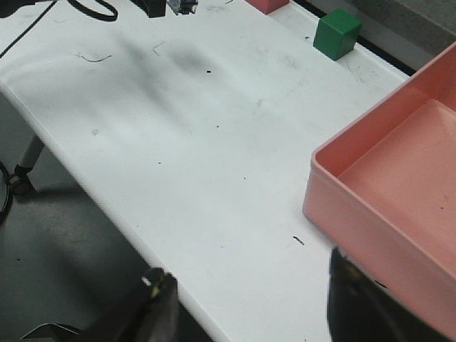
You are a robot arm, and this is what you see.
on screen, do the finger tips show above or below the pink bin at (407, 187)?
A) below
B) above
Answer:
A)
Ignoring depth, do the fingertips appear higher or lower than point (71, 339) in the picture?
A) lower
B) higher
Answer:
B)
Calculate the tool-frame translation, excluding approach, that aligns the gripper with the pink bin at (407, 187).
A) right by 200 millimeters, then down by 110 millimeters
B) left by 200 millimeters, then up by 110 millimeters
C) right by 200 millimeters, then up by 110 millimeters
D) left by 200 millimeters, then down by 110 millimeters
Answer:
A)
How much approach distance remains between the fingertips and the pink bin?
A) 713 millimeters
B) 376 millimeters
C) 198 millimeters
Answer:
B)
